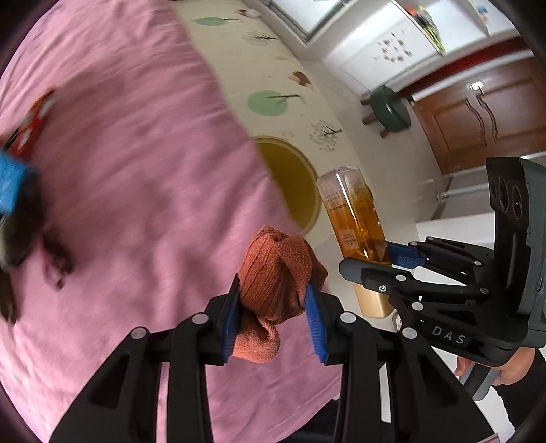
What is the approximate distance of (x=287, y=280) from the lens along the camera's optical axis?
0.329 feet

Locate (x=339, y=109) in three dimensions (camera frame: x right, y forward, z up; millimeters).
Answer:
(389, 1075, 709)

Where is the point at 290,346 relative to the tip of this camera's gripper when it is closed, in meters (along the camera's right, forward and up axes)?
(0.018, 0.073, -0.095)

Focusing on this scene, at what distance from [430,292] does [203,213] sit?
19.1cm

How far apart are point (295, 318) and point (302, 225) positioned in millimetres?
379

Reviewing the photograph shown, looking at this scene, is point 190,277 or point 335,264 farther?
point 335,264

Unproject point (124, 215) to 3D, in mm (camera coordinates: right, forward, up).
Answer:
(-136, 155, 11)

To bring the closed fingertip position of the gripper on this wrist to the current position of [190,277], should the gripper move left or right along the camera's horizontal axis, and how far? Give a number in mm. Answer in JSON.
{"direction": "left", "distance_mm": 76}

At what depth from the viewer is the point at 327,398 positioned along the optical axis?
8.03 inches

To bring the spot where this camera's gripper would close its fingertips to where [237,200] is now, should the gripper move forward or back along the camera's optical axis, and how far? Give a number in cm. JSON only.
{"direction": "forward", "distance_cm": 7.9}

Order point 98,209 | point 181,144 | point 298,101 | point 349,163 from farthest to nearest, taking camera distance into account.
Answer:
point 349,163, point 298,101, point 181,144, point 98,209

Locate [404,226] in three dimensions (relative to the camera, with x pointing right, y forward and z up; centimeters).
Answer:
(89.7, 124.7, 0.7)

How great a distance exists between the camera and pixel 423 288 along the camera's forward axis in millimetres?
91

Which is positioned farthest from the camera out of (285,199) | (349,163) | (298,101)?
(349,163)

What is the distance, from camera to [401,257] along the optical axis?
145mm

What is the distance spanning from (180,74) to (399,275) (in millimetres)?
308

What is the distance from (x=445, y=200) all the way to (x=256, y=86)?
179.7 cm

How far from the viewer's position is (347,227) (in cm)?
14.3

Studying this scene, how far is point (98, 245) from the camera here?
5.50 inches

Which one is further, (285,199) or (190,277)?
(285,199)

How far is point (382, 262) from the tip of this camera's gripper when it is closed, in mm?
84

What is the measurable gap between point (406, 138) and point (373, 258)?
1.879m

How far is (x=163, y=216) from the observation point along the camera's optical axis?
0.174m

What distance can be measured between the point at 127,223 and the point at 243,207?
0.116m

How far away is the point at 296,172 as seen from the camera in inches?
24.12

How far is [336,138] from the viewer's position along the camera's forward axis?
1009 mm
